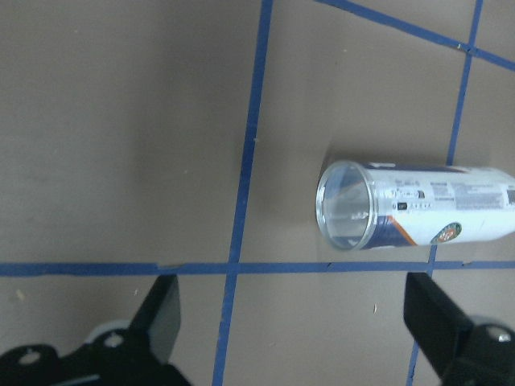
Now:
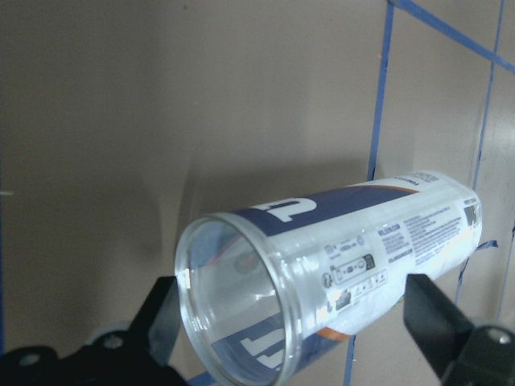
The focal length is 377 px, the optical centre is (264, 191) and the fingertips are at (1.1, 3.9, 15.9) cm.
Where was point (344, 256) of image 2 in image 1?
[405, 187]
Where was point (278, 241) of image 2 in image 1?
[371, 172]
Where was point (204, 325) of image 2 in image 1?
[326, 219]
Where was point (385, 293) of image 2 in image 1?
[430, 215]
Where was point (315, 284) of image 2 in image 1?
[387, 194]
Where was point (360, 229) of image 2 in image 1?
[419, 178]
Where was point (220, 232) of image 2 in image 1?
[344, 172]
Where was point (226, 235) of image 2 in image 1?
[347, 175]
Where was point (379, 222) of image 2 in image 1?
[432, 178]
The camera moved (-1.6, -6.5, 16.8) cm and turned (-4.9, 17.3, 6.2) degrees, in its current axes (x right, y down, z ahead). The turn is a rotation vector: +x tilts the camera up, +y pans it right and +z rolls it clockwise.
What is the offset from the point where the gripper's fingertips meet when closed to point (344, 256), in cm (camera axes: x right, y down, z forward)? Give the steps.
Match in image 1: (405, 187)
Lens distortion: small
Without the rotation = (405, 187) rotated by (4.9, -17.3, -6.2) degrees = (283, 147)
Disparity in y = 147 − 256 = -109 px
Pixels from centre = 147 − 191 = -44 px
Depth = (focal length × move down − pixels from centre × move ahead) / disparity = (377 × (-6.5) − (-44) × 16.8) / (-109) = (-2450.5 − (-739.2)) / (-109) = -1711.3 / (-109) = 15.7 cm
Right of the camera = (x − centre x) × depth / focal length = (344 − 264) × 15.7 / 377 = 3.3 cm
Down from the camera = (y − centre y) × depth / focal length = (256 − 191) × 15.7 / 377 = 2.7 cm
Offset = (right, down, depth) − fingertips = (3.3, 2.7, 15.7) − (1.1, 3.9, 15.9) = (2.2, -1.2, -0.2) cm
Between the fingers? maybe
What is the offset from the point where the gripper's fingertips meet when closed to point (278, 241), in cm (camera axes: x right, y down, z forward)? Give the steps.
Match in image 1: (371, 172)
Lens distortion: small
Without the rotation = (371, 172) rotated by (4.9, -17.3, -6.2) degrees = (251, 136)
Disparity in y = 136 − 241 = -105 px
Pixels from centre = 136 − 191 = -55 px
Depth = (focal length × move down − pixels from centre × move ahead) / disparity = (377 × (-6.5) − (-55) × 16.8) / (-105) = (-2450.5 − (-924)) / (-105) = -1526.5 / (-105) = 14.5 cm
Right of the camera = (x − centre x) × depth / focal length = (278 − 264) × 14.5 / 377 = 0.5 cm
Down from the camera = (y − centre y) × depth / focal length = (241 − 191) × 14.5 / 377 = 1.9 cm
Offset = (right, down, depth) − fingertips = (0.5, 1.9, 14.5) − (1.1, 3.9, 15.9) = (-0.6, -2.0, -1.4) cm
Between the fingers? no
